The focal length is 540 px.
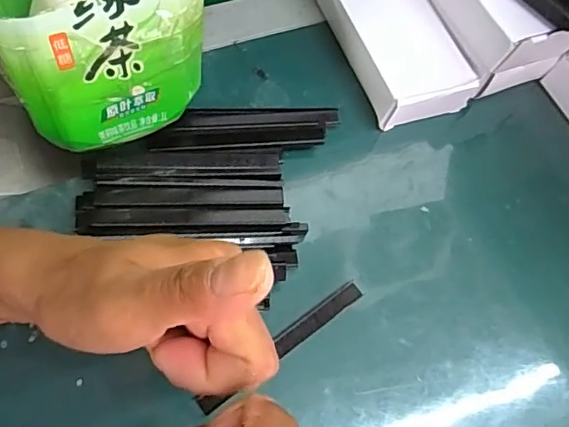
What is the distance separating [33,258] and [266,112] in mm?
202

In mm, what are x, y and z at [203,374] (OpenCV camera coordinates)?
(-29, 55, 185)

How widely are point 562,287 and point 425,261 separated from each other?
8.5 cm

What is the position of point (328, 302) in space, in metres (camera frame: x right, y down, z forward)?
(0.024, 0.051, 0.316)

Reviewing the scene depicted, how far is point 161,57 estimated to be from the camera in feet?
0.84

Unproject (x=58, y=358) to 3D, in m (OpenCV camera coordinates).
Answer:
(-0.122, 0.078, 0.280)

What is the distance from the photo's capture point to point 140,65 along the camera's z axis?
0.26 metres

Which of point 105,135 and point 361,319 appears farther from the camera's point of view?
point 361,319

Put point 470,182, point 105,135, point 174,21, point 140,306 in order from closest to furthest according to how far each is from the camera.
point 140,306, point 174,21, point 105,135, point 470,182

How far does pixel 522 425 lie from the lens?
0.31m

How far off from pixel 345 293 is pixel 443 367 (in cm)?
6.6

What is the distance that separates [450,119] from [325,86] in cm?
9.1

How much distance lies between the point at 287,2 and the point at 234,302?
0.32 metres

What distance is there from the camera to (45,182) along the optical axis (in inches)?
12.46

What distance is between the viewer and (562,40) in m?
0.36

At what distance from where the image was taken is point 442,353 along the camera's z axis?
318 millimetres

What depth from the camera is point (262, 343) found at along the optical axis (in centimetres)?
18.5

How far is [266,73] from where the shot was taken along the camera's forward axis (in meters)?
0.38

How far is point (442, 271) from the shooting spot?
1.108ft

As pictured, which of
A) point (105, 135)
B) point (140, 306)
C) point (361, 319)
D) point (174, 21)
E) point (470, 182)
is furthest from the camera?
point (470, 182)

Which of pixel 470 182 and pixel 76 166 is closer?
pixel 76 166

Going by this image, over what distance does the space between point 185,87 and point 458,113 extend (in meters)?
0.21

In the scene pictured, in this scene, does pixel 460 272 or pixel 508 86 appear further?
pixel 508 86
